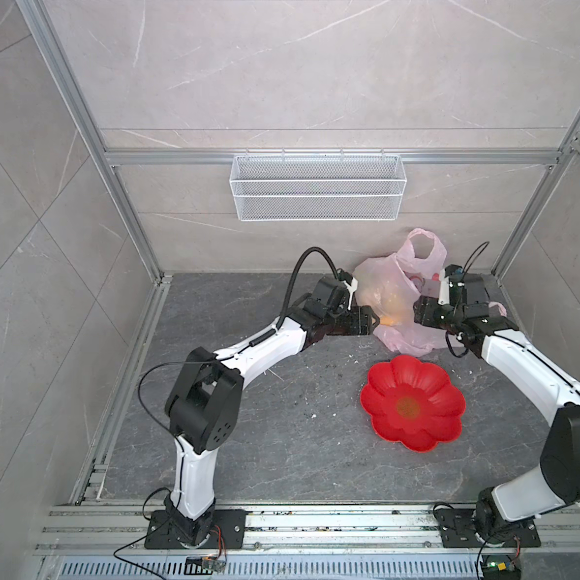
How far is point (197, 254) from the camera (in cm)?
120.5
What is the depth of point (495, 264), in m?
1.25
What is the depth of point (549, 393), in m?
0.49
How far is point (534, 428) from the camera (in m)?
0.89
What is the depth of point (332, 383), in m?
0.97
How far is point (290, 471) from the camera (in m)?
0.83
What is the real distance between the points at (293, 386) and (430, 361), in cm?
39.2
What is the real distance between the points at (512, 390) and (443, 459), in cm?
29.0
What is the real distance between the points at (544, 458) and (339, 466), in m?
0.46
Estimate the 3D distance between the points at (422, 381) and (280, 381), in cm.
38.2
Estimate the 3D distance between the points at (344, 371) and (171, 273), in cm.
69.7
